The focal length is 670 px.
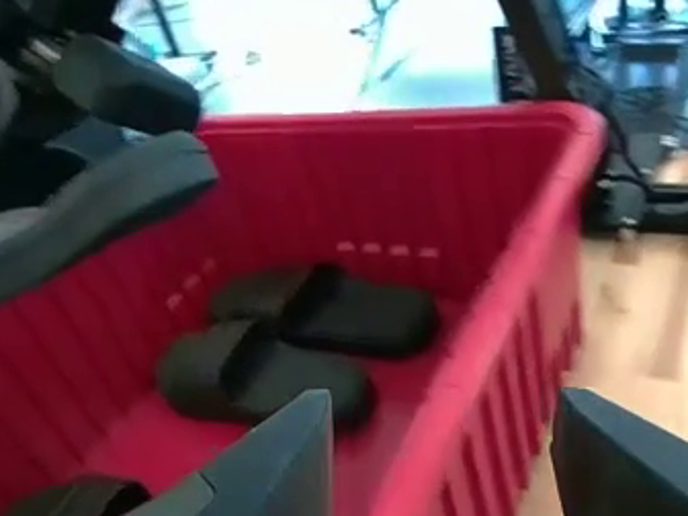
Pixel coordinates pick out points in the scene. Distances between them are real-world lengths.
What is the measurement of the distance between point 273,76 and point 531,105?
3.745 m

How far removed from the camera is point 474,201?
581 mm

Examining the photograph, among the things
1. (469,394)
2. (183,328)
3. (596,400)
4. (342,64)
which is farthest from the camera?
(342,64)

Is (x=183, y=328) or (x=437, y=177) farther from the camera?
(x=183, y=328)

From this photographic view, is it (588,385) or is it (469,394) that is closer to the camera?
(469,394)

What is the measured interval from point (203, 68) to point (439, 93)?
177.0 cm

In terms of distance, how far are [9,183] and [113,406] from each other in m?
0.330

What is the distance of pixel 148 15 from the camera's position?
4.538 meters

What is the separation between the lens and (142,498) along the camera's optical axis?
19.97 inches

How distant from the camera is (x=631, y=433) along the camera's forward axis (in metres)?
0.082

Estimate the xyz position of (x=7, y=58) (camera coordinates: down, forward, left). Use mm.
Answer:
(-96, 336, 162)

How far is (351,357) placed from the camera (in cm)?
63.5

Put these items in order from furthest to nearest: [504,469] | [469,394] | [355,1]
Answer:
[355,1], [504,469], [469,394]

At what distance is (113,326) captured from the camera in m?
0.635

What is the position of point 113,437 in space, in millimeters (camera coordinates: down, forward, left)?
(171, 634, 218)

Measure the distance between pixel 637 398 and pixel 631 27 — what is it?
2634mm

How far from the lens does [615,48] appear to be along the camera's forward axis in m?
2.607

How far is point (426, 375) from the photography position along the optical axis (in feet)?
1.937

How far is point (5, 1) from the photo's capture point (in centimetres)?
32.2

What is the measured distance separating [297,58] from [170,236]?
150.17 inches

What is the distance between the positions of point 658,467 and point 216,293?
68.3cm

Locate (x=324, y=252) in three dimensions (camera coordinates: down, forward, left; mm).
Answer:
(-5, 708, 19)

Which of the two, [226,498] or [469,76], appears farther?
[469,76]
